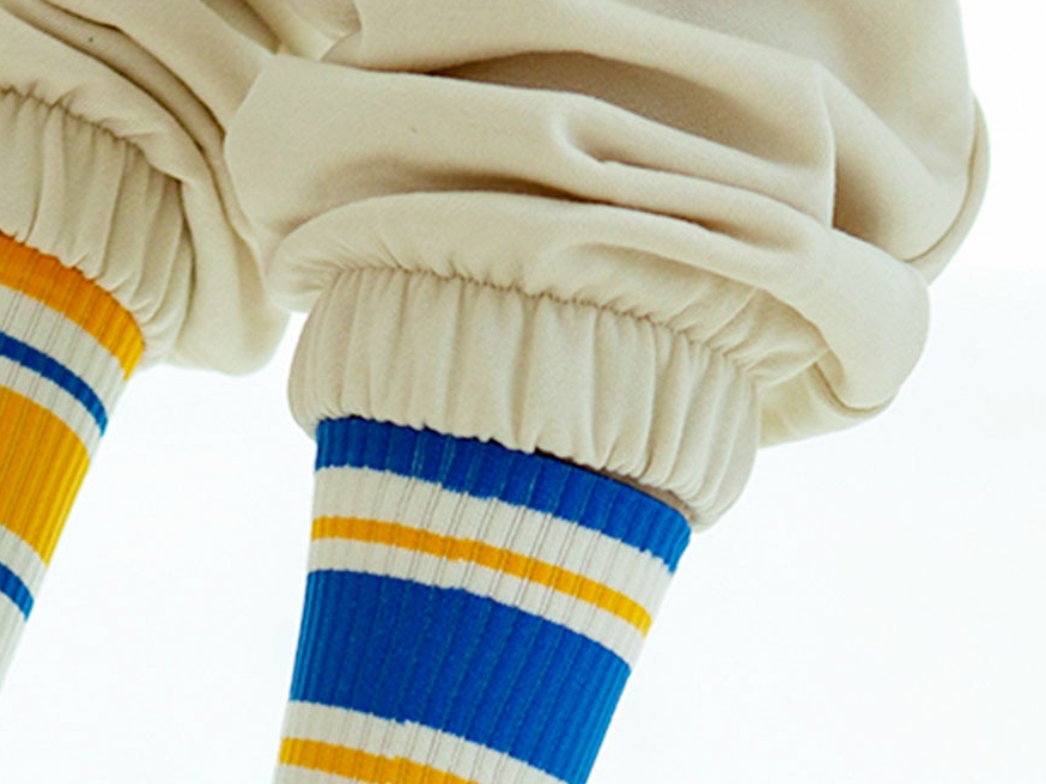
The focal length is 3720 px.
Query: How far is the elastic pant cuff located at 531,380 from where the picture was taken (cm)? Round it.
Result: 89 centimetres
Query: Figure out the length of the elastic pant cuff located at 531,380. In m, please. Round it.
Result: 0.11 metres
